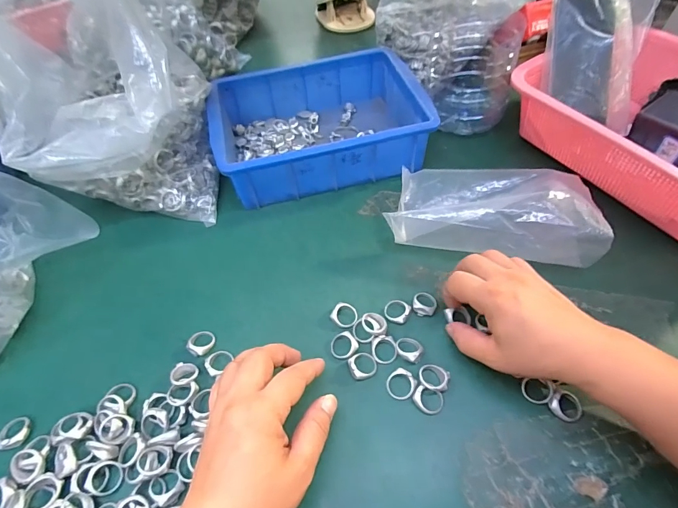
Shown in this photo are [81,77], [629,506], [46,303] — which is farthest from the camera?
[81,77]

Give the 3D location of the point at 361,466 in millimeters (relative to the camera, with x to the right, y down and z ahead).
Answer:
(16, 159, 280)

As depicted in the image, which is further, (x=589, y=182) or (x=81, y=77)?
(x=81, y=77)

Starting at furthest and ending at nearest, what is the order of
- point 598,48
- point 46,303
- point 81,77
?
point 81,77, point 598,48, point 46,303

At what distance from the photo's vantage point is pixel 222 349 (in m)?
0.341

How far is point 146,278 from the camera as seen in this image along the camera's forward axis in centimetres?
39.1

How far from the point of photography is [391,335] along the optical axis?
33.6cm

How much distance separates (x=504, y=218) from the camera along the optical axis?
0.341 metres

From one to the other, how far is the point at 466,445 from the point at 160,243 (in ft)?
1.182

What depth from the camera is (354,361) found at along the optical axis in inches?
12.66

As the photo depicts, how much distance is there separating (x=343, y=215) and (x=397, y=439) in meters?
0.237

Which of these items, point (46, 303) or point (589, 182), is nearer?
point (46, 303)

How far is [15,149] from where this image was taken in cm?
34.5

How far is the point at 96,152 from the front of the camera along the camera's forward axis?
1.104ft

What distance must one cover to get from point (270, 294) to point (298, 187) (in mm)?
131

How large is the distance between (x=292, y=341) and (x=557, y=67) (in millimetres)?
425

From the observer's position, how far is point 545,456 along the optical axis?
27.7 centimetres

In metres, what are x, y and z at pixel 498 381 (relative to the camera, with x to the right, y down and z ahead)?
(0.132, 0.106, 0.312)

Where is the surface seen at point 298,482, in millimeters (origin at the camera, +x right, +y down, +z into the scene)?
(-25, 138, 227)

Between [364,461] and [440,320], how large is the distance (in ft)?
0.441

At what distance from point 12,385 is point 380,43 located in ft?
1.870

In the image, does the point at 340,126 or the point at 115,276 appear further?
the point at 340,126

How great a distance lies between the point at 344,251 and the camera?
399 millimetres
